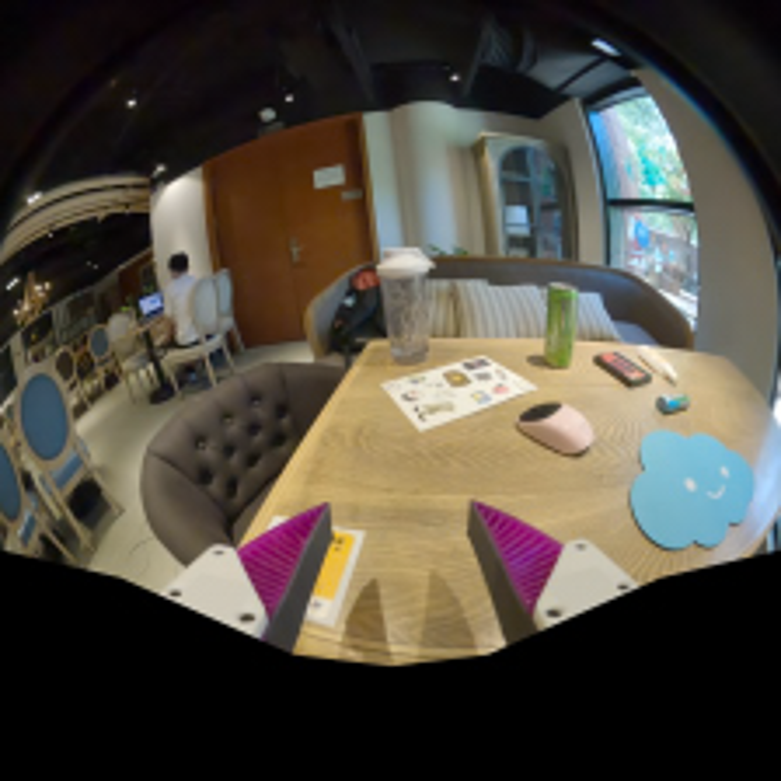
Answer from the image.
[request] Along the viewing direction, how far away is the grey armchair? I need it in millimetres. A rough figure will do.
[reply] 642 mm
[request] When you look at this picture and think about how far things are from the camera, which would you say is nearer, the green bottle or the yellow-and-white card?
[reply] The yellow-and-white card
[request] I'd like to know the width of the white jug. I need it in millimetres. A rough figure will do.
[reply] 76 mm
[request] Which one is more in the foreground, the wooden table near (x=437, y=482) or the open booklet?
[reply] The wooden table
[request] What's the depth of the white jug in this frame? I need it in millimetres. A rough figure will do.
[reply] 525 mm
